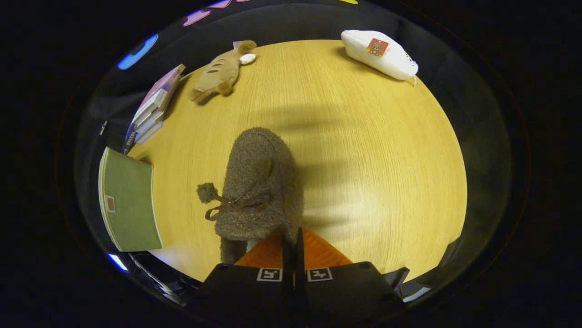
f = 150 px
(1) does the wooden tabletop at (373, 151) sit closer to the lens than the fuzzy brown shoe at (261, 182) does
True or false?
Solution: false
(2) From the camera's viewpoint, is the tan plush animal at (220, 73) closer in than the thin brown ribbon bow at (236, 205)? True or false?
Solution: false
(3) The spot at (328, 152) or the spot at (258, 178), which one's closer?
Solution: the spot at (258, 178)
